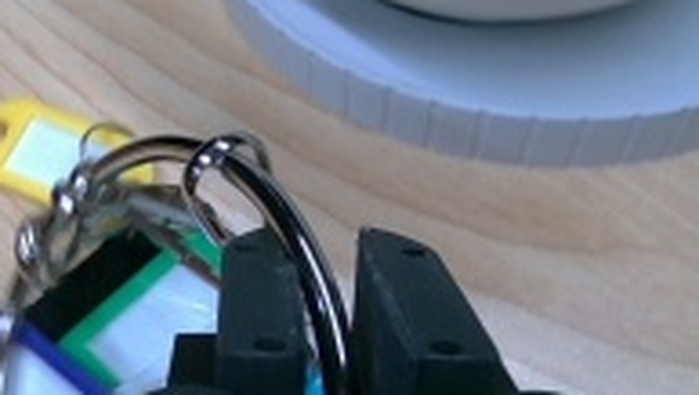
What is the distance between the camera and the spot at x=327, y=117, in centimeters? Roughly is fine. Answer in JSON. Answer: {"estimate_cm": 19}
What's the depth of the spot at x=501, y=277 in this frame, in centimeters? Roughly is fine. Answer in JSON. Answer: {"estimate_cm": 16}
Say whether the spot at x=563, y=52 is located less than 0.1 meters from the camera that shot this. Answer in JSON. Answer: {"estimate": false}
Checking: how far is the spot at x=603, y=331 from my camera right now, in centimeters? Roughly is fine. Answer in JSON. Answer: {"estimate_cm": 16}
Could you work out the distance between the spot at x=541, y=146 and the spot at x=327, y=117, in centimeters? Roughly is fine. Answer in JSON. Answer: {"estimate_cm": 5}
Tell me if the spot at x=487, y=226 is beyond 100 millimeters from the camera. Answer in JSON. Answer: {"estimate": true}
